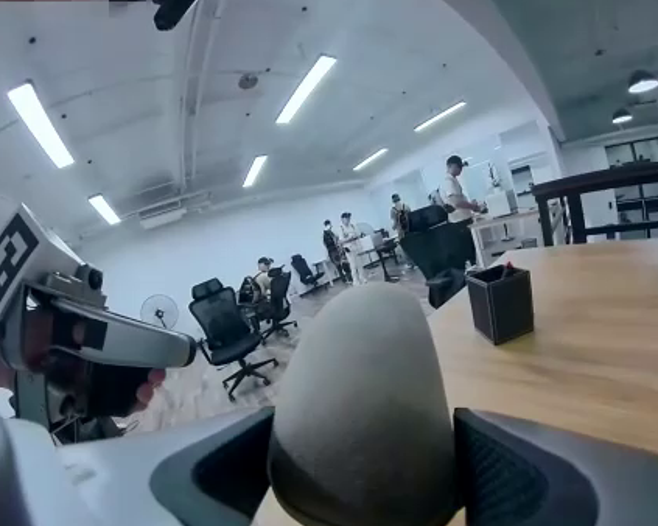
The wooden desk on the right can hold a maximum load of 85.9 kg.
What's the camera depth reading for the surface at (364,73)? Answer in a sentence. The camera's distance to the surface at (364,73) comes out to 3.50m.
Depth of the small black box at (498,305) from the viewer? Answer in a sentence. The small black box at (498,305) has a depth from the camera of 0.32m.
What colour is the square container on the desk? The square container on the desk is black.
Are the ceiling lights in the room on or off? On
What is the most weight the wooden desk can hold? The wooden desk can hold up to 85.9 kg.
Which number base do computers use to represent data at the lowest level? Base two (binary)
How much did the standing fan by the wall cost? I can't tell its price.
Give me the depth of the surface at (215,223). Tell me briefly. The surface at (215,223) appears at a camera distance of 5.40m.
